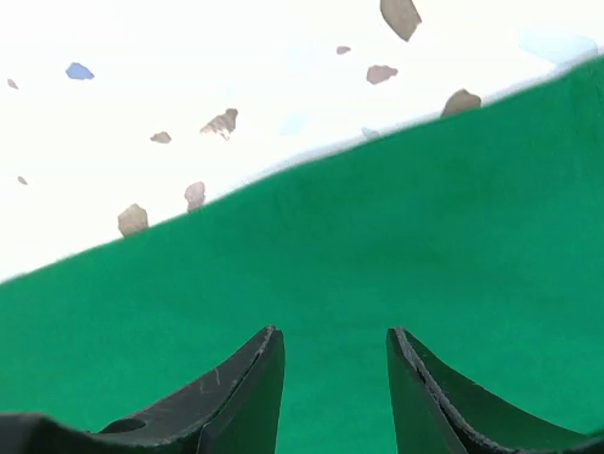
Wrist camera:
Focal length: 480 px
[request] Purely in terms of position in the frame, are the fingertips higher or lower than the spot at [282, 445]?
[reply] The fingertips are higher in the frame.
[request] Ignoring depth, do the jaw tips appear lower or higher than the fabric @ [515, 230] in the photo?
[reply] The jaw tips are lower in the photo.
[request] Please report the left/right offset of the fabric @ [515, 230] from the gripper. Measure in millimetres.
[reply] It's 72mm to the right.
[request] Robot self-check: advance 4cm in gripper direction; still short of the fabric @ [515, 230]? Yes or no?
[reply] Yes
